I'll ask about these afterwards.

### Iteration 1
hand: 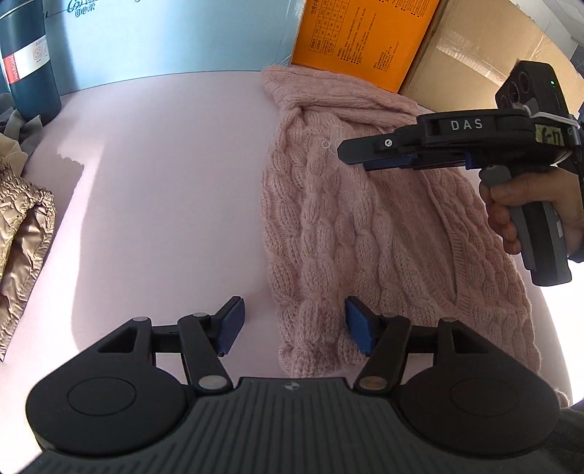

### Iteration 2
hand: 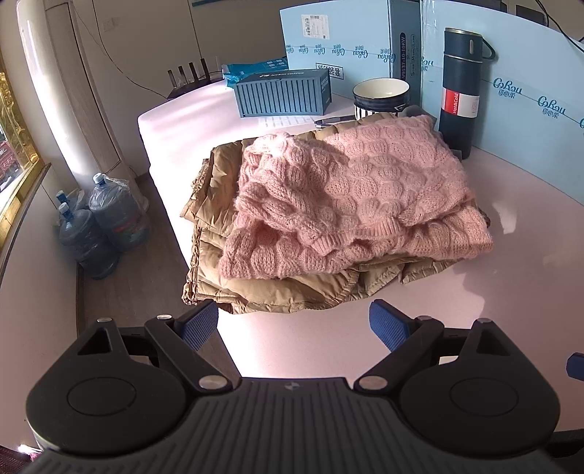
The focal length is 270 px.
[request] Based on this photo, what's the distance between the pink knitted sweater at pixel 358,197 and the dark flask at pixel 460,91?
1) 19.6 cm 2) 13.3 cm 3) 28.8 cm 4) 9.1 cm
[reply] 3
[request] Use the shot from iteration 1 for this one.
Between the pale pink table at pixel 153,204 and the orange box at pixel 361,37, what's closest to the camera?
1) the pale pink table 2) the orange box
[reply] 1
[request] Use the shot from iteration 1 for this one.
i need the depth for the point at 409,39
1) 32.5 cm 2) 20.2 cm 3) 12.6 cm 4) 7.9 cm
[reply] 1
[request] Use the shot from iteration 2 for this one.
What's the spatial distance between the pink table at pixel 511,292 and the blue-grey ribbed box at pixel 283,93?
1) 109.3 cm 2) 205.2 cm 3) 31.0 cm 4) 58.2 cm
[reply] 4
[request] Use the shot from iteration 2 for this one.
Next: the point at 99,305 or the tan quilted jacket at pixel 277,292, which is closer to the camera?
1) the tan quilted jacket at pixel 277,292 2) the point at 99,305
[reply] 1
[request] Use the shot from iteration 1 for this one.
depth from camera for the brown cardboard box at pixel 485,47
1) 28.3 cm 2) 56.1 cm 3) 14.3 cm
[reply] 1
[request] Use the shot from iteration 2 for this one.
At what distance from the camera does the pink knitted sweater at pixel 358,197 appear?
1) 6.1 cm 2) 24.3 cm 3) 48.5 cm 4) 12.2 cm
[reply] 2
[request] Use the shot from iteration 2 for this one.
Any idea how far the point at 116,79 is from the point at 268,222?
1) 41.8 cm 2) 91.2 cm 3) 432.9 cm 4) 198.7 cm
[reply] 4
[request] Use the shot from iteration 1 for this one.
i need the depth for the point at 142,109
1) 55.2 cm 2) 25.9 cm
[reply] 2
